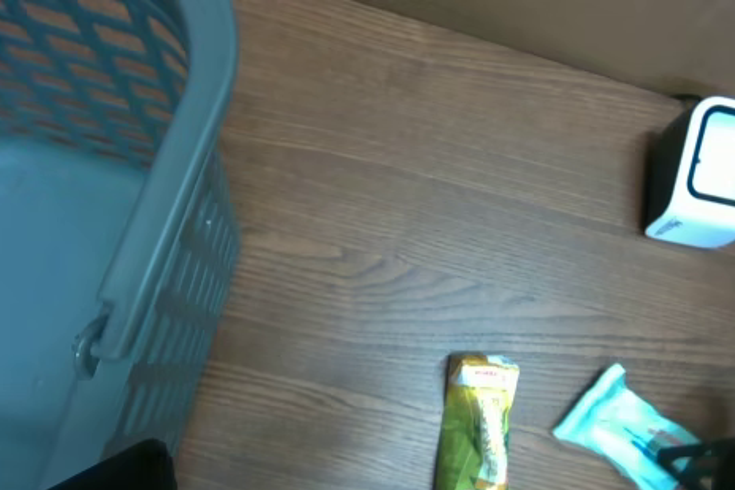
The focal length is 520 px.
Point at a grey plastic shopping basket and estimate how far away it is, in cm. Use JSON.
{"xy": [81, 232], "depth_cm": 42.4}
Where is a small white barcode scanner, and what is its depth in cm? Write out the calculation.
Position in the image: (712, 153)
Edge pixels: (689, 245), (725, 99)
Size in pixels = √((725 - 689)² + (245 - 99)²) = 150 px
Actual size ≈ 13.8 cm
Distance from the camera = focal length · actual size / size in pixels = 520 · 13.8 / 150 = 47.8 cm
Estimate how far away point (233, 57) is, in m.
0.199
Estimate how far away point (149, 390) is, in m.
0.291
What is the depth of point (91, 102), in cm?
33.1
